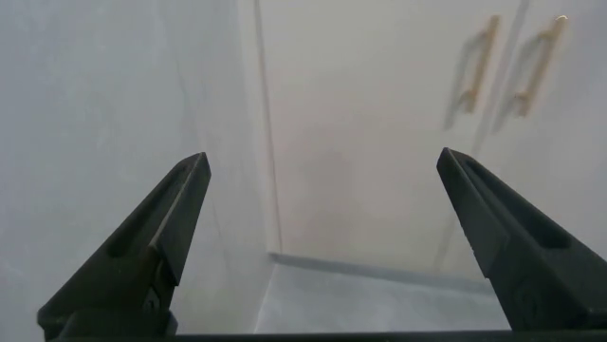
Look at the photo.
**Determine whether the white double cabinet doors located at (398, 142) is positioned at a distance of less than 50 inches from the camera. Answer yes or no.**
yes

**is pixel (218, 81) nearer to camera compared to pixel (320, 167)
Answer yes or no.**
yes

**Depth of pixel (152, 19) from the viewer? (Unit: inches) Leave out the unit.**
12.9

**what is the distance from camera to pixel (450, 120) minus the distance to pixel (52, 245)
(Unit: inches) Leave out the unit.**
10.3

**Could you estimate how far pixel (404, 53) is from the camera? (Unit: inches) Leave out the unit.**
18.5

